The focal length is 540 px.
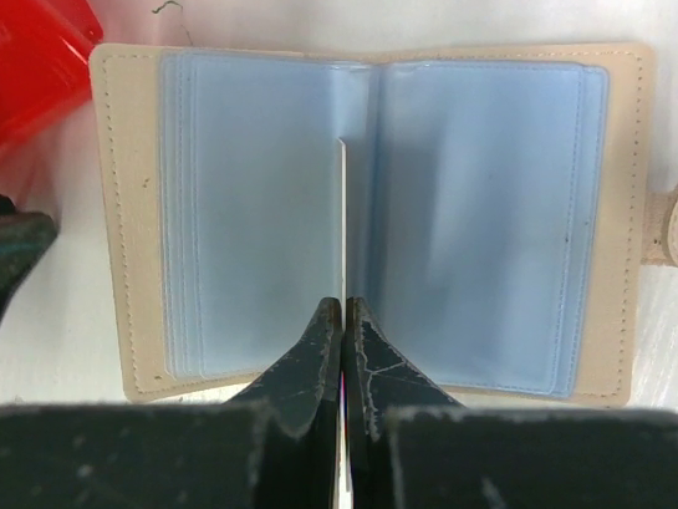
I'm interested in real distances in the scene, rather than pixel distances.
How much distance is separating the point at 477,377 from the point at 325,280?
5.5cm

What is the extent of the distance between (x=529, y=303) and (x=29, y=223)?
6.48 inches

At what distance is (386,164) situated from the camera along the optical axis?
162mm

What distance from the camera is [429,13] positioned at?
6.25 inches

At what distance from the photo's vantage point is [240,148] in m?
0.156

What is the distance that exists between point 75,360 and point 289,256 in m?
0.100

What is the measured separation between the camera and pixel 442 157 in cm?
15.6

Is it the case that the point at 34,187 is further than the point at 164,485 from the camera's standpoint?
Yes

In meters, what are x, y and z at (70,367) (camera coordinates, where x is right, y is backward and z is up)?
(-0.101, -0.204, -0.043)

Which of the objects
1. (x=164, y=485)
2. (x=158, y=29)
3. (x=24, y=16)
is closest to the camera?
(x=164, y=485)

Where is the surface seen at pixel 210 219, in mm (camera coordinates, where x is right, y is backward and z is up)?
(-37, -157, 10)

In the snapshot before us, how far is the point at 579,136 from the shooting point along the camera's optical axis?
0.148m

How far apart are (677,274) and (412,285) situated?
78 mm

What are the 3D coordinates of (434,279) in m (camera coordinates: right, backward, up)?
(0.029, -0.162, -0.007)

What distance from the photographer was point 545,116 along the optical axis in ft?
0.487

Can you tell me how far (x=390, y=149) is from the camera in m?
0.161

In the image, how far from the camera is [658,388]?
16.1cm

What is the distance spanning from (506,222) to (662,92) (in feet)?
0.186

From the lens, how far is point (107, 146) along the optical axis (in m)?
0.143

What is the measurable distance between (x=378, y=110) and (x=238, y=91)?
4.1cm

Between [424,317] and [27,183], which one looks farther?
[27,183]

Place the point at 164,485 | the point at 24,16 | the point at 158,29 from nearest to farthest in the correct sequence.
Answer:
the point at 164,485 → the point at 24,16 → the point at 158,29

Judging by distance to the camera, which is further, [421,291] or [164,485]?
[421,291]
